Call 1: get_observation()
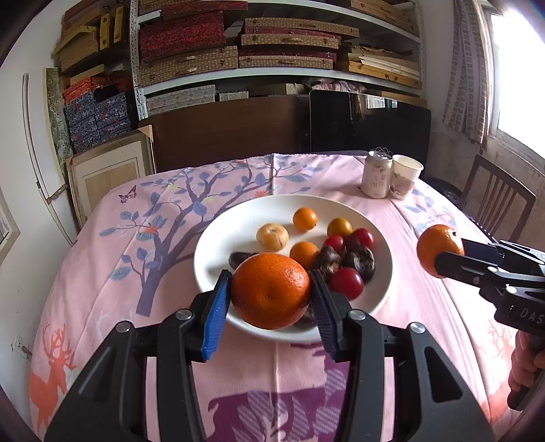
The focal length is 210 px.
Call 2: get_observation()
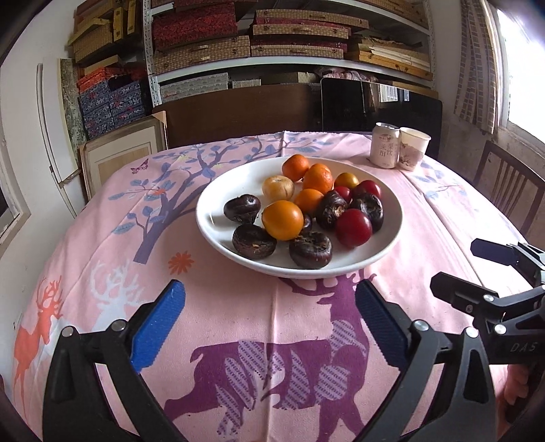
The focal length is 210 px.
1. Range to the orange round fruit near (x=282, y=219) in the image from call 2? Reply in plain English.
In camera coordinates, the orange round fruit near (x=282, y=219) in the image from call 2 has a depth of 18.5 cm.
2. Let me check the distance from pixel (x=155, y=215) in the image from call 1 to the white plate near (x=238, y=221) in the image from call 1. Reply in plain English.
The estimated distance from the white plate near (x=238, y=221) in the image from call 1 to pixel (x=155, y=215) in the image from call 1 is 19.5 cm.
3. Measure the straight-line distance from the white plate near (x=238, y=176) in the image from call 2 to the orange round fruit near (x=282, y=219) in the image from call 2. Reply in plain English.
The vector from the white plate near (x=238, y=176) in the image from call 2 to the orange round fruit near (x=282, y=219) in the image from call 2 has a length of 16.3 cm.
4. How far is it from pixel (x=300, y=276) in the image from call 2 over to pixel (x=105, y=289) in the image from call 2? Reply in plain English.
Pixel (x=300, y=276) in the image from call 2 and pixel (x=105, y=289) in the image from call 2 sit about 22.0 cm from each other.
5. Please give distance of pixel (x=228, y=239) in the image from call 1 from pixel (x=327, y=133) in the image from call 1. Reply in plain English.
Pixel (x=228, y=239) in the image from call 1 and pixel (x=327, y=133) in the image from call 1 sit about 98.6 cm from each other.
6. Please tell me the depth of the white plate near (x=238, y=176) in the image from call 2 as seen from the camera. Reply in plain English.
The depth of the white plate near (x=238, y=176) in the image from call 2 is 31.9 cm.
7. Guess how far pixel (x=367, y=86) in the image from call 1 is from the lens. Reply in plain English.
The distance from the camera to pixel (x=367, y=86) in the image from call 1 is 108.6 cm.
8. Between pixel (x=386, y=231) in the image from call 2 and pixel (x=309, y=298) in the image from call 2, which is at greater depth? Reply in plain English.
Comparing pixel (x=386, y=231) in the image from call 2 with pixel (x=309, y=298) in the image from call 2, the object at greater depth is pixel (x=386, y=231) in the image from call 2.
